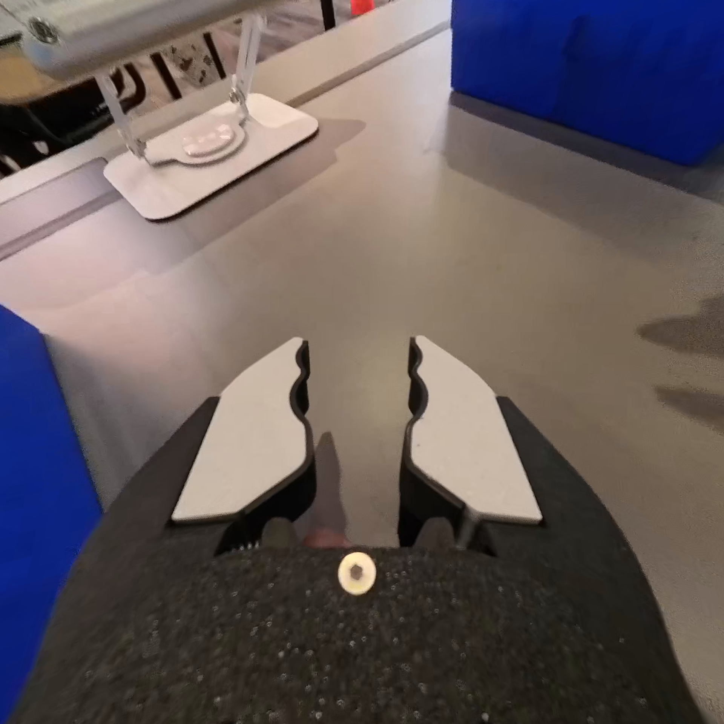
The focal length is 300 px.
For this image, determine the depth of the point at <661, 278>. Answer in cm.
20.6 cm
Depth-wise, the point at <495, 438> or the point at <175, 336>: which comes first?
the point at <495, 438>
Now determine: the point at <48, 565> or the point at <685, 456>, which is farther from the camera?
the point at <685, 456>
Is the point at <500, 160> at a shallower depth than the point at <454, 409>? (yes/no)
no
